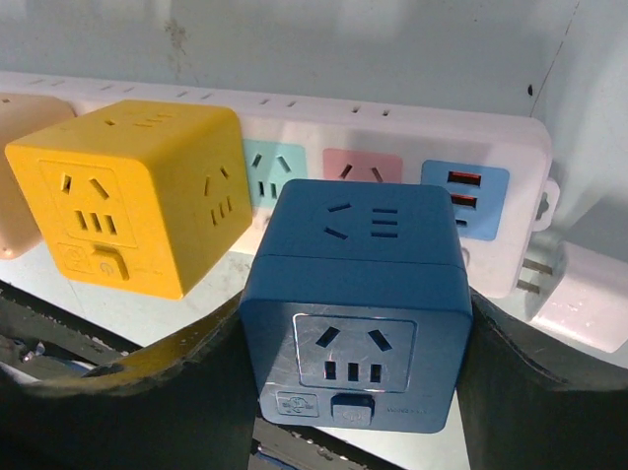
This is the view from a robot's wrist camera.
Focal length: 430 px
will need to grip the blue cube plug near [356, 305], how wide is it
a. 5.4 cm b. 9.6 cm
a
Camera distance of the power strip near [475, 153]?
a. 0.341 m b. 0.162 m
b
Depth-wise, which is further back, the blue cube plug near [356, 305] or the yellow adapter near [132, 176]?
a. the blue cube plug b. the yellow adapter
b
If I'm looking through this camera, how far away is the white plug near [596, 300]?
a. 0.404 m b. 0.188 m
b
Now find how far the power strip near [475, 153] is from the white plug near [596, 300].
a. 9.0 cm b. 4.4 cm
a
